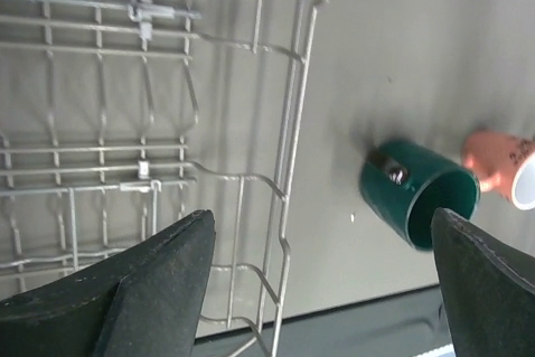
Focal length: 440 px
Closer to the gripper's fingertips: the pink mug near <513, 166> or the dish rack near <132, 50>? dish rack
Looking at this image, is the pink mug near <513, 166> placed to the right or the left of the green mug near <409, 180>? right
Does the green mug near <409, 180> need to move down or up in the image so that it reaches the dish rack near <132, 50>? up
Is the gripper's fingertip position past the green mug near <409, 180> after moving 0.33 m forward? Yep
